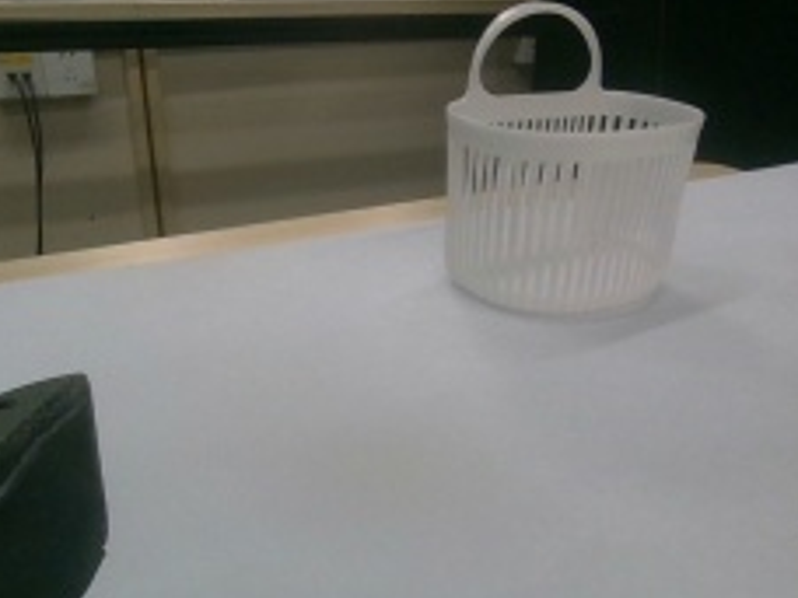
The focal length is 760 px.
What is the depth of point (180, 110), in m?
1.48
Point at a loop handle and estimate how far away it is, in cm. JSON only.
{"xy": [537, 8], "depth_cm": 39.3}
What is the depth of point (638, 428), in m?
0.30
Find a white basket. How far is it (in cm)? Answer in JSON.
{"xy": [568, 162], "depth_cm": 34.2}
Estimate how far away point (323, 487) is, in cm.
26.6
